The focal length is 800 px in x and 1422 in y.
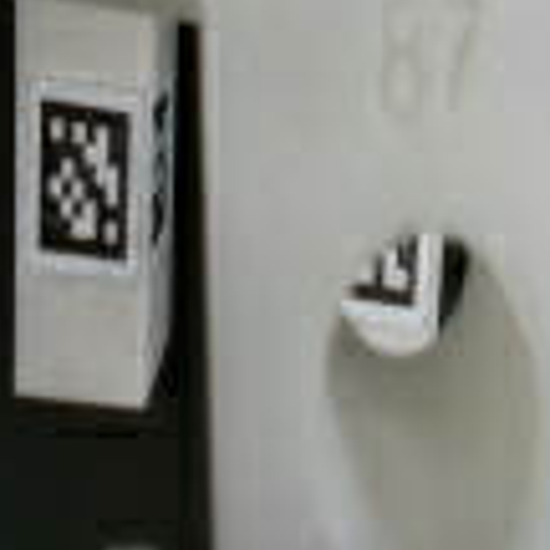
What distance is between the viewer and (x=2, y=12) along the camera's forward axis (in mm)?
216

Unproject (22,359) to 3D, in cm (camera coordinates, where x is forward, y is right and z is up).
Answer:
(19.5, -5.8, -1.1)

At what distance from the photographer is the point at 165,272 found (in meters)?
0.212

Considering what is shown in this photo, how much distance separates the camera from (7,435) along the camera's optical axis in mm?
234

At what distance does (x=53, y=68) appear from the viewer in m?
0.185

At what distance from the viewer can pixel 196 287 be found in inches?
8.73

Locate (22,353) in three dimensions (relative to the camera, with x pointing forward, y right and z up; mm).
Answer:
(195, -58, -10)

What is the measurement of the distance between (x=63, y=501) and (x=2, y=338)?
31 millimetres

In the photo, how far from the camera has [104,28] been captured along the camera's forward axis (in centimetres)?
18.3

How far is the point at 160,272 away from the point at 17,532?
0.068 meters

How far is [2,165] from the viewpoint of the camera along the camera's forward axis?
0.222 m

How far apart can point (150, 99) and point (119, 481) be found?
0.074 meters

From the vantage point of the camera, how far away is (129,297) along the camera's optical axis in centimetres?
19.1

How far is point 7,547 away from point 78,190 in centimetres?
8.0

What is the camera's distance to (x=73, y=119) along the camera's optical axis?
0.610ft

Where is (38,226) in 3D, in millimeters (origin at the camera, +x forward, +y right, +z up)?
(190, -54, 6)
